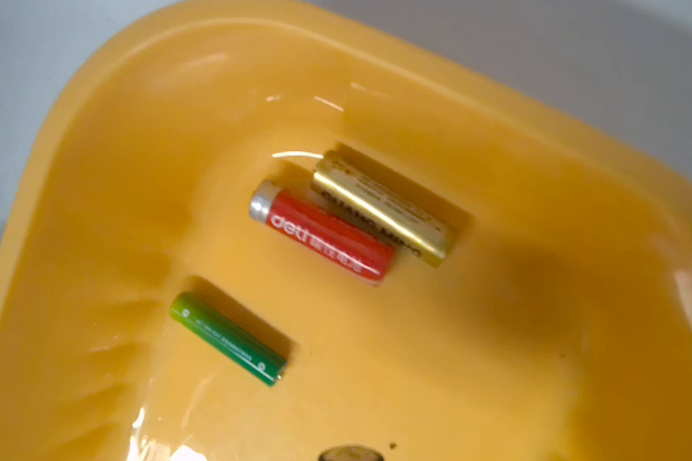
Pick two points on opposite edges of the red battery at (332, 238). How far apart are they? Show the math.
Real size: about 4.7 cm
Endpoints: (253, 195), (388, 268)
Apparent size = sqrt((388 - 253)^2 + (268 - 195)^2) = 153 px
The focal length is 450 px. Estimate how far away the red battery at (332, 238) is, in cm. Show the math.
Depth = focal length * real size / apparent size = 450 * 4.7 / 153 = 13.8 cm
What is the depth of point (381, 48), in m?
0.09
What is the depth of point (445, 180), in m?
0.14
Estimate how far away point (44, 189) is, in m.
0.10
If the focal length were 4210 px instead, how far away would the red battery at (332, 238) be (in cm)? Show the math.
Depth = focal length * real size / apparent size = 4210 * 4.7 / 153 = 129.3 cm
